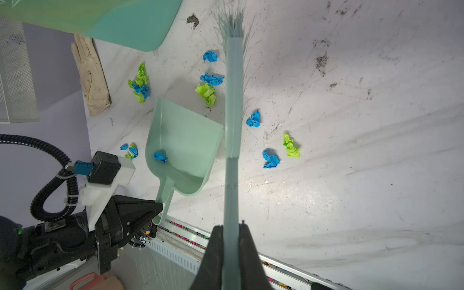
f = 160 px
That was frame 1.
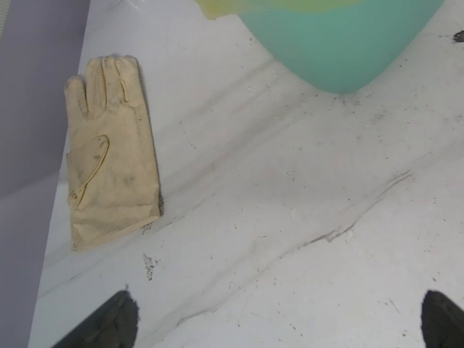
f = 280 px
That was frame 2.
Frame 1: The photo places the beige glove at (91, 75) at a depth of 53.1 cm.
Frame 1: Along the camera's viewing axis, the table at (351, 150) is 23.2 cm out.
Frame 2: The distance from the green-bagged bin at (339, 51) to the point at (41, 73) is 46.8 cm.
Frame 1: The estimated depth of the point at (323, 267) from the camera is 27.2 cm.
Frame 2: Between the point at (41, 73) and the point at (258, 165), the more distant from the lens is the point at (41, 73).
